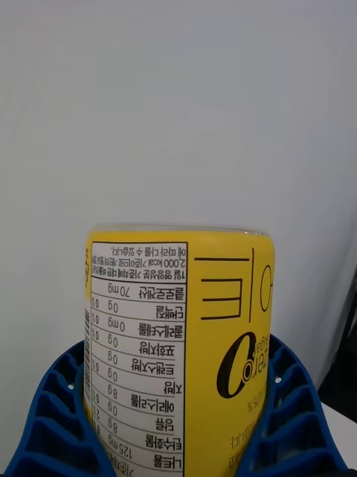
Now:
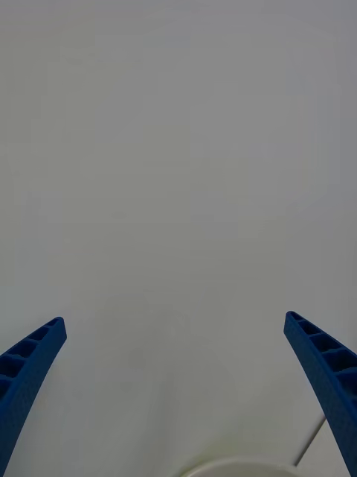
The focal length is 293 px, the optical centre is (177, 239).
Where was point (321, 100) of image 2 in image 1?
[249, 149]
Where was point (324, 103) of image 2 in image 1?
[251, 152]
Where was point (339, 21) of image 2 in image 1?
[271, 88]
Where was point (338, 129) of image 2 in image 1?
[261, 174]
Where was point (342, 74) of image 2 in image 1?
[269, 129]
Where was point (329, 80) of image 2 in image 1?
[257, 134]
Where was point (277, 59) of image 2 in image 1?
[214, 114]
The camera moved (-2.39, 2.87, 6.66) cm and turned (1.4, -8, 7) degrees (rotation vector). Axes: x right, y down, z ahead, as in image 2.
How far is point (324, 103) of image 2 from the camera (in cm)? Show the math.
Same point in image 1: (251, 152)
Lens distortion: small
With the camera's turn undone = (251, 152) rotated by (-1.4, 8, -7) degrees = (284, 145)
Disparity in y = 145 - 103 = 42 px
Pixels from centre = 145 - 239 = -94 px
Depth = (focal length · move down - pixels from centre · move ahead) / disparity = (293 · 2.87 - (-94) · 6.66) / 42 = (840.91 - (-626.04)) / 42 = 1466.95 / 42 = 34.9 cm
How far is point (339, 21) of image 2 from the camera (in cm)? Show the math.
Same point in image 1: (271, 88)
Lens distortion: small
With the camera's turn undone = (271, 88) rotated by (-1.4, 8, -7) degrees = (297, 76)
Disparity in y = 76 - 21 = 55 px
Pixels from centre = 76 - 239 = -163 px
Depth = (focal length · move down - pixels from centre · move ahead) / disparity = (293 · 2.87 - (-163) · 6.66) / 55 = (840.91 - (-1085.58)) / 55 = 1926.49 / 55 = 35.0 cm
